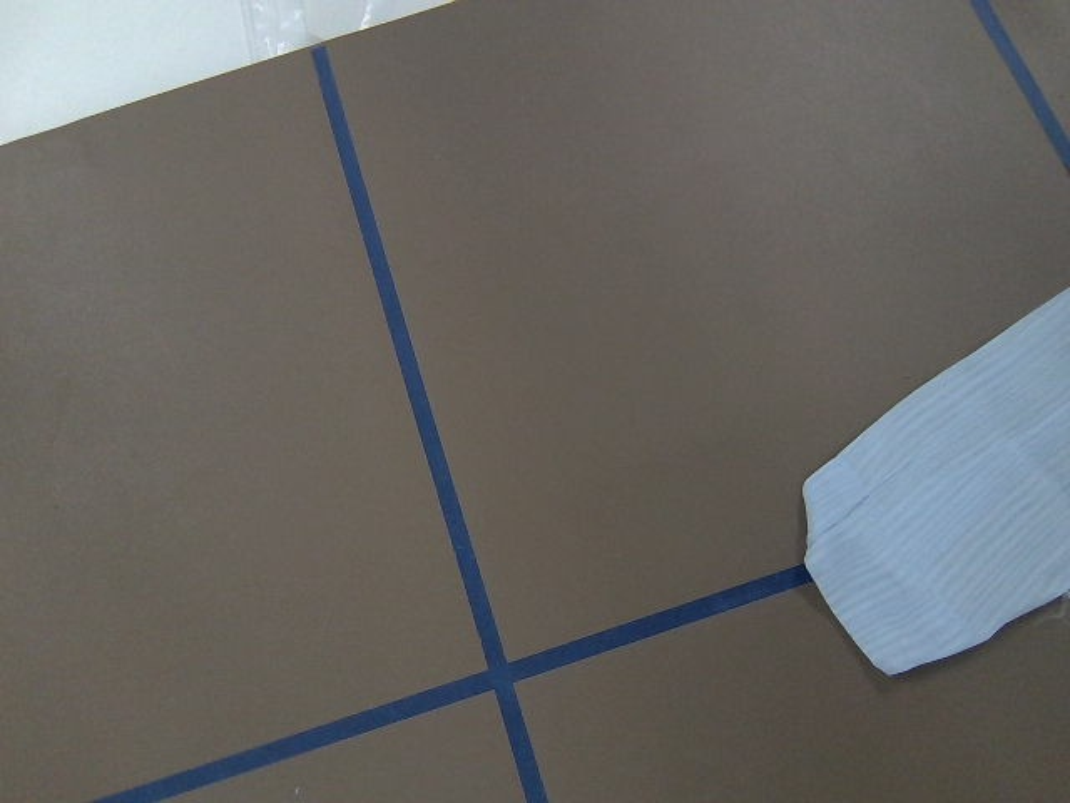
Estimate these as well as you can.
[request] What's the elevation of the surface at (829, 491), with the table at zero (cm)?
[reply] 0.0 cm
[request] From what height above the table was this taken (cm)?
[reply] 41.8 cm
